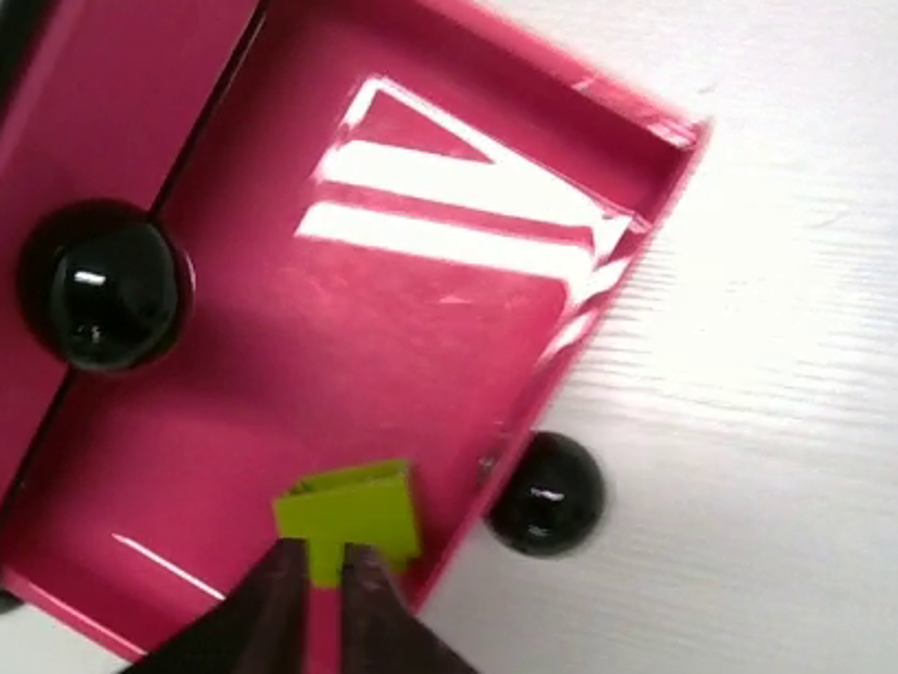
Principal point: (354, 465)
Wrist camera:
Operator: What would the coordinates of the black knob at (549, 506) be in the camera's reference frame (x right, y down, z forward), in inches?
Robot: (1.8, 0.4, 7.8)
